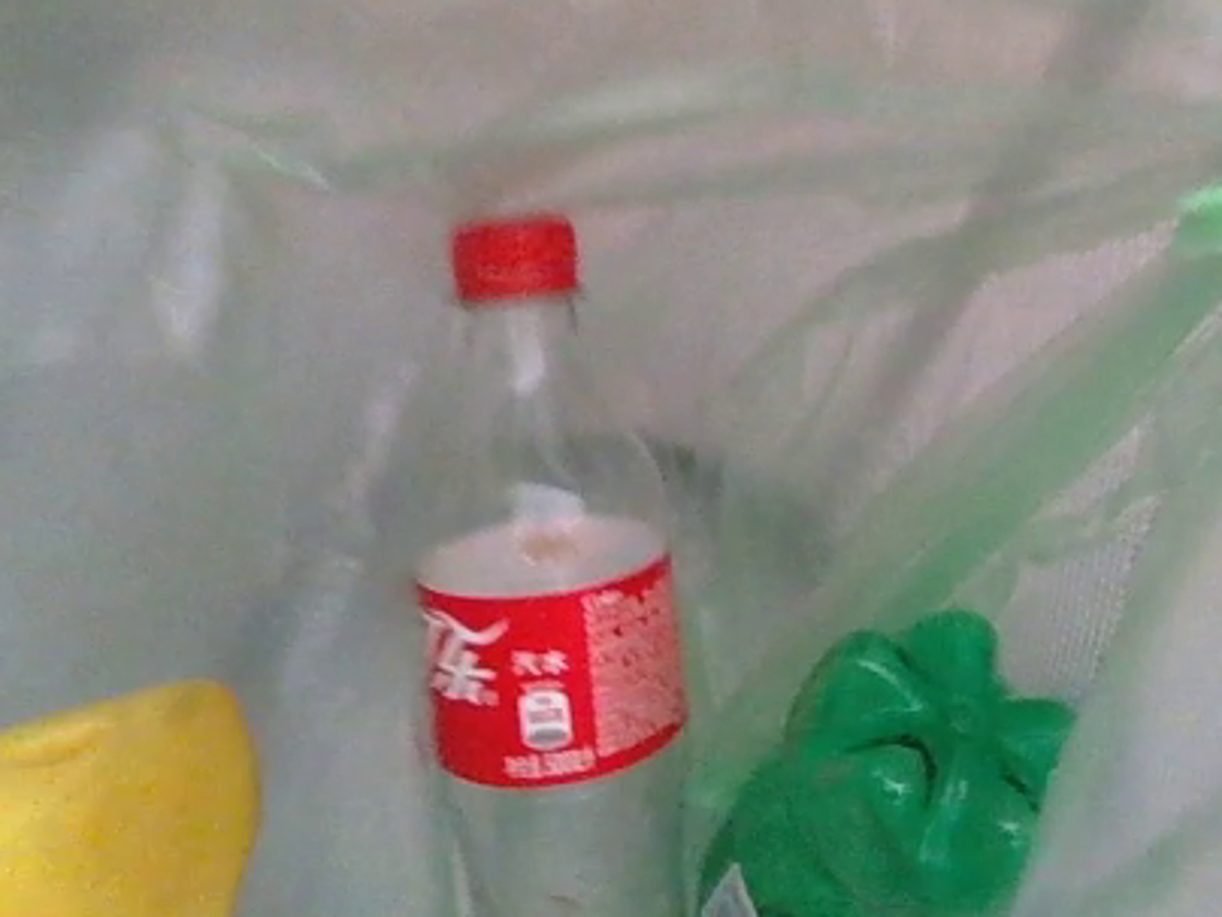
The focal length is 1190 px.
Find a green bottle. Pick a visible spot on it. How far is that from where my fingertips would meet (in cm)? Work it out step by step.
Where the fingertips would meet: at (789, 740), depth ≈ 9.4 cm
Green bottle: at (890, 785), depth ≈ 23.4 cm
Ahead = object depth − fingertip depth = 23.4 − 9.4 = 14.0 cm
Right of the fingertips ≈ 2.2 cm
Down from the fingertips ≈ 6.1 cm
Total distance = √(ahead² + right² + down²) = √(14.0² + 2.2² + 6.1²) = 15.4 cm
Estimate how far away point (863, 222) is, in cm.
24.2
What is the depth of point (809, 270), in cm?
26.5
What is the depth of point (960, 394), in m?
0.264
